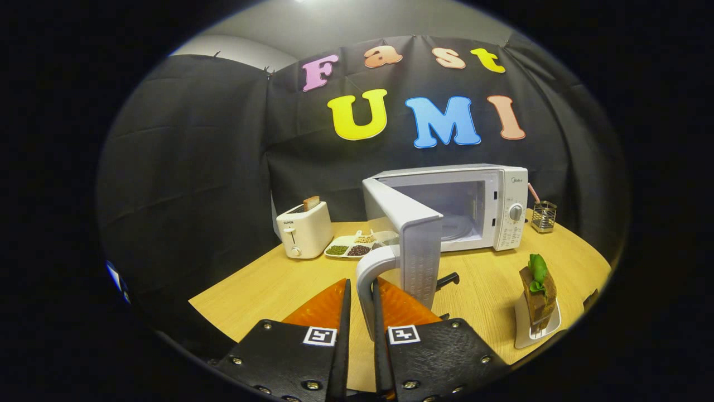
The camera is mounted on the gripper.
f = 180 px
The microwave at pixel <491, 201>: more than 20 cm from the lens or not? Format: JSON
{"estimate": true}
Of the two, pixel <412, 328> and the door handle at pixel <369, 279>, which is closest to the camera? Format: JSON
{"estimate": "pixel <412, 328>"}
Estimate the true distance between the microwave at pixel <491, 201> and the bench at pixel <268, 291>. Give it in cm. Format: JSON
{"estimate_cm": 59.1}
Quick one: depth of the bench at pixel <268, 291>, in cm? Format: JSON
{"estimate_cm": 36.0}
From the camera, how far is pixel <370, 97>, in cm? Format: JSON
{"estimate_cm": 75.8}
